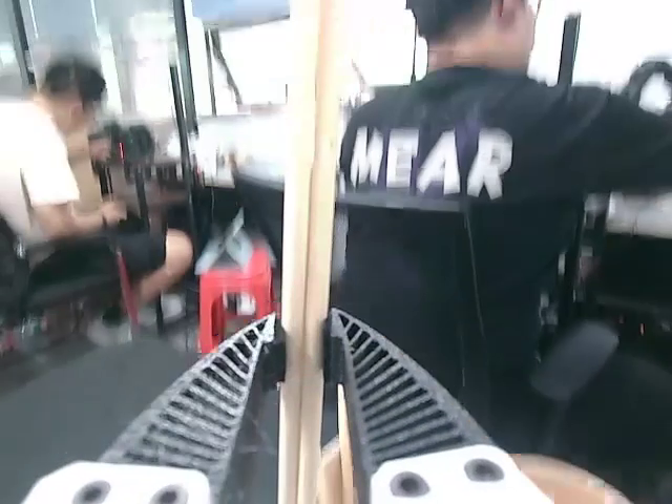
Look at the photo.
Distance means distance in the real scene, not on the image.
Euclidean pixel (602, 287)–pixel (156, 273): 1.19 meters
depth of pixel (242, 34): 2.12 meters
pixel (156, 273) or pixel (495, 148) in front: pixel (495, 148)
distance camera to pixel (602, 287): 0.99 meters
pixel (245, 281) z distance from camera: 1.42 meters
nearer the camera, pixel (627, 246) or pixel (76, 270): pixel (627, 246)
